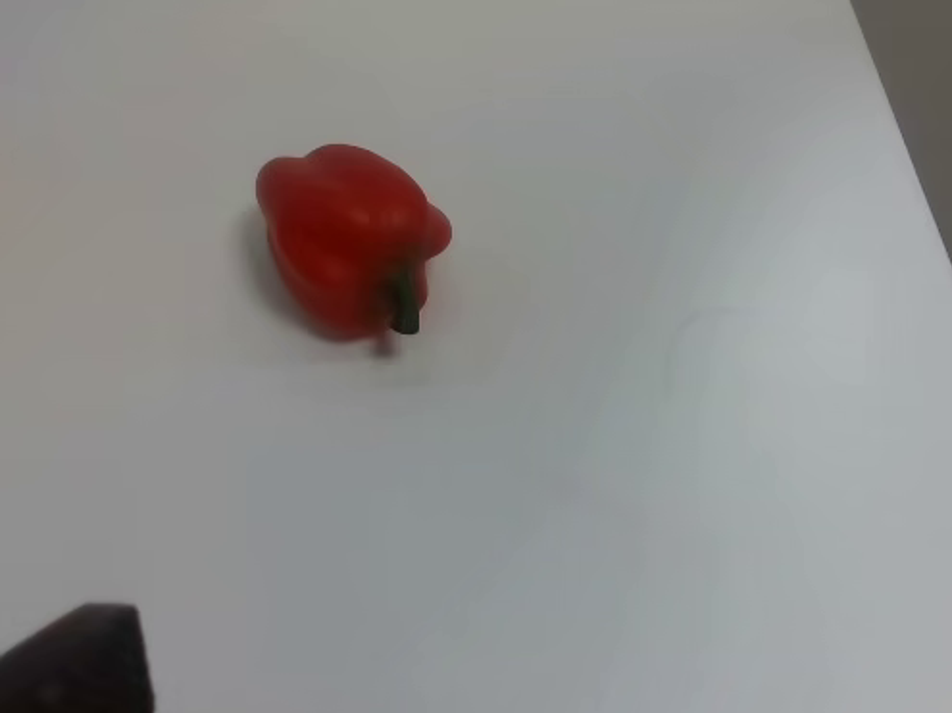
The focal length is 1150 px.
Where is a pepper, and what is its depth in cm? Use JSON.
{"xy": [356, 231], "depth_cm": 39.8}
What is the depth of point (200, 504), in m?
0.39
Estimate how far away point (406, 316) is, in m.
0.40
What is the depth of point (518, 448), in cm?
40.3
